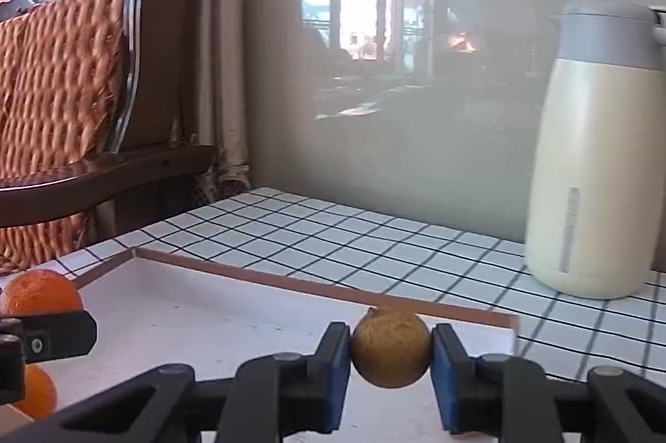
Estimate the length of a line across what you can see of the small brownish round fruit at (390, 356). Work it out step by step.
Actual size ~ 2.1 cm
Endpoints: (390, 308), (390, 388)
Apparent size = 388 - 308 = 80 px
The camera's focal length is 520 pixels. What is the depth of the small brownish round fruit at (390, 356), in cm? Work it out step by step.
Depth = focal length * actual size / apparent size = 520 * 2.1 / 80 = 13.7 cm
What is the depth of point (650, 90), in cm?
41.4
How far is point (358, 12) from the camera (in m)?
0.682
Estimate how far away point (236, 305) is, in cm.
40.8
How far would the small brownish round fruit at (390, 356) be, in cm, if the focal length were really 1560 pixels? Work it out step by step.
Depth = focal length * actual size / apparent size = 1560 * 2.1 / 80 = 41.0 cm
